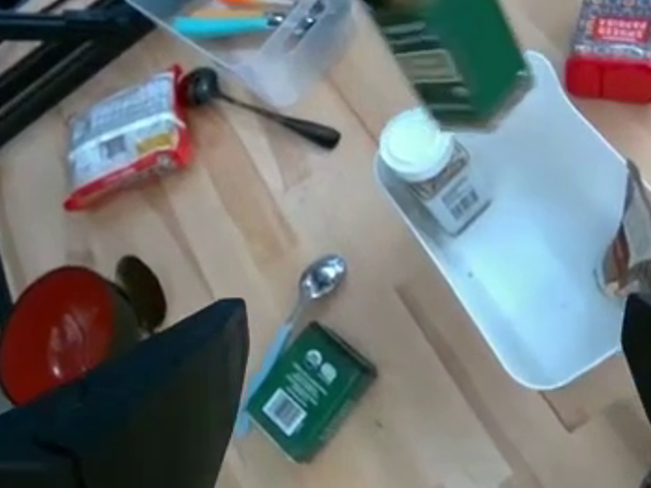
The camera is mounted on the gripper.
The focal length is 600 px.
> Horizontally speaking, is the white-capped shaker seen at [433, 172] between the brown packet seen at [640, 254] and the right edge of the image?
no
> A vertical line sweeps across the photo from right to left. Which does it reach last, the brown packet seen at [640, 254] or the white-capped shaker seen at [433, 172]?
the white-capped shaker
